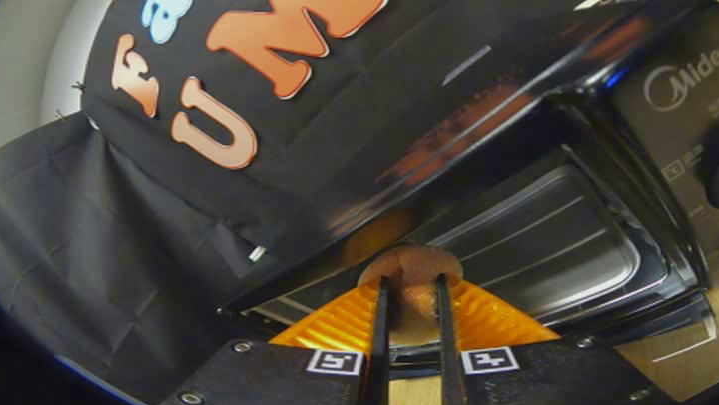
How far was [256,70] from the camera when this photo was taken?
708mm

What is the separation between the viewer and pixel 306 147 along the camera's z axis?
832 mm

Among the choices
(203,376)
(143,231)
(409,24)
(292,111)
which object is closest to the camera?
(203,376)

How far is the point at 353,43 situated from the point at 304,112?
0.23m

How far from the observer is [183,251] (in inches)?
44.00

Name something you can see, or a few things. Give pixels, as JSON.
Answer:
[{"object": "food", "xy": [410, 264]}, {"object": "toaster oven", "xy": [565, 192]}, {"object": "tray", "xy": [555, 242]}]

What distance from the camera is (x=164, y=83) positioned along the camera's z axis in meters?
0.81

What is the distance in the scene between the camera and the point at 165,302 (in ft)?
3.08

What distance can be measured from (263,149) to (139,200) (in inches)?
25.86

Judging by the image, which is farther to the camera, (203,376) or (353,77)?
(353,77)

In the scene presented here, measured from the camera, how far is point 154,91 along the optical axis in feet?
2.75

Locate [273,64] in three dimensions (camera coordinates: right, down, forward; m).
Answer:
(-0.215, -0.359, 0.686)

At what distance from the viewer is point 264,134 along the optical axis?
83.8 cm

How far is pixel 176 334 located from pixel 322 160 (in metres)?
0.83

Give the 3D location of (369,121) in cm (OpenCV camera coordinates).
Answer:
(2.1, -21.2, 72.9)

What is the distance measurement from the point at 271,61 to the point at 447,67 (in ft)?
1.34

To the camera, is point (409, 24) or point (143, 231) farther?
point (143, 231)

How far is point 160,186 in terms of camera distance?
1.14m
